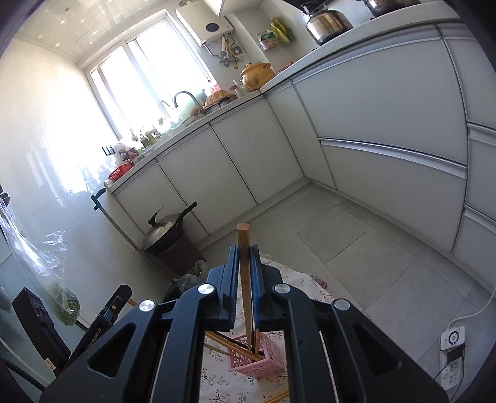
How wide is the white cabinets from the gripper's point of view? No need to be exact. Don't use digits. forty centimetres
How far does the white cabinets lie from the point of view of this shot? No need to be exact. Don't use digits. one hundred twenty centimetres
